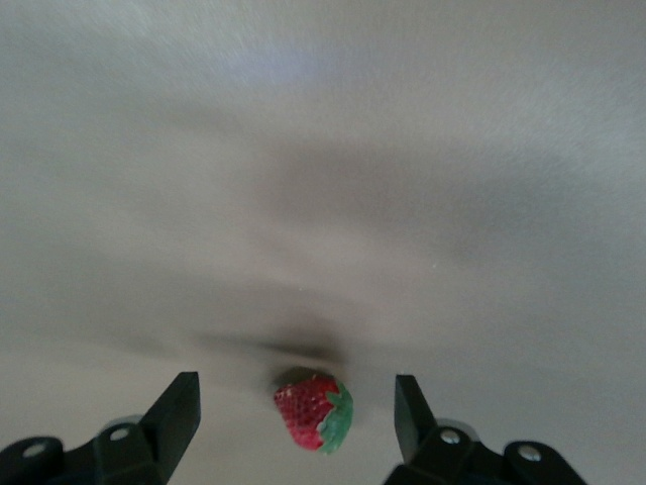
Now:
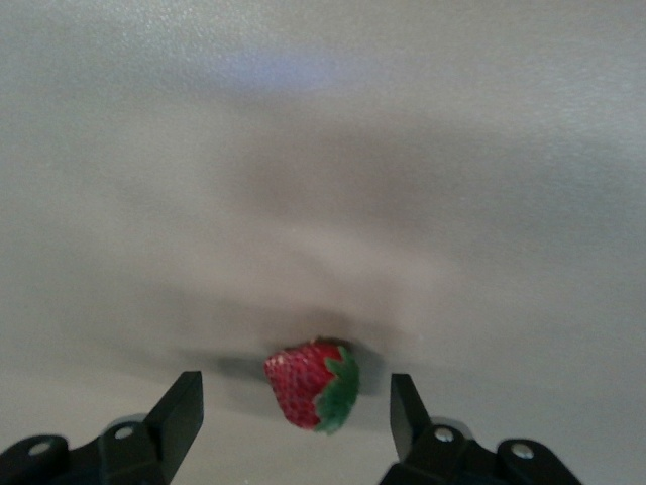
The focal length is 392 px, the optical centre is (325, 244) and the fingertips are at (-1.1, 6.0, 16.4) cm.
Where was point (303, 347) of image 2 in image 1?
[307, 381]
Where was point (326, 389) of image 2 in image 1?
[328, 418]
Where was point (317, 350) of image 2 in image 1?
[319, 385]
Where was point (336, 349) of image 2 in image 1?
[334, 383]
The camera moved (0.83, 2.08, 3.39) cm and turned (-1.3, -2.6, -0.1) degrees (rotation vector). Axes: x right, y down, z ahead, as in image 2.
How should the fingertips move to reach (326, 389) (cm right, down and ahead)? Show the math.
Same point in image 1: (328, 418)
Lens distortion: small
Without the rotation = (328, 418) rotated by (1.3, 2.6, 0.1) degrees = (345, 408)
Parallax in x = 345 − 326 = 19 px
Pixels from centre = 345 − 325 = 20 px
Depth = (focal length × move right − pixels from centre × move ahead) ÷ parallax = (392 × 0.83 − 20 × 3.39) ÷ 19 = (325.36 − 67.8) ÷ 19 = 257.56 ÷ 19 = 13.6 cm
Right of the camera = (x − centre x) × depth ÷ focal length = (326 − 325) × 13.6 ÷ 392 = 0.0 cm
Down from the camera = (y − centre y) × depth ÷ focal length = (389 − 244) × 13.6 ÷ 392 = 5.0 cm
Offset = (right, down, depth) − fingertips = (0.0, 5.0, 13.6) − (-1.1, 6.0, 16.4) = (1.1, -1.0, -2.8) cm
Between the fingers? maybe
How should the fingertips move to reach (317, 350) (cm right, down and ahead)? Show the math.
Same point in image 1: (319, 385)
Lens distortion: small
Without the rotation = (319, 385) rotated by (1.3, 2.6, 0.1) degrees = (337, 375)
Parallax in y = 375 − 350 = 25 px
Pixels from centre = 375 − 244 = 131 px
Depth = (focal length × move down − pixels from centre × move ahead) ÷ parallax = (392 × 2.08 − 131 × 3.39) ÷ 25 = (815.36 − 444.09) ÷ 25 = 371.27 ÷ 25 = 14.9 cm
Right of the camera = (x − centre x) × depth ÷ focal length = (317 − 325) × 14.9 ÷ 392 = -0.3 cm
Down from the camera = (y − centre y) × depth ÷ focal length = (350 − 244) × 14.9 ÷ 392 = 4.0 cm
Offset = (right, down, depth) − fingertips = (-0.3, 4.0, 14.9) − (-1.1, 6.0, 16.4) = (0.8, -2.0, -1.5) cm
Between the fingers? no
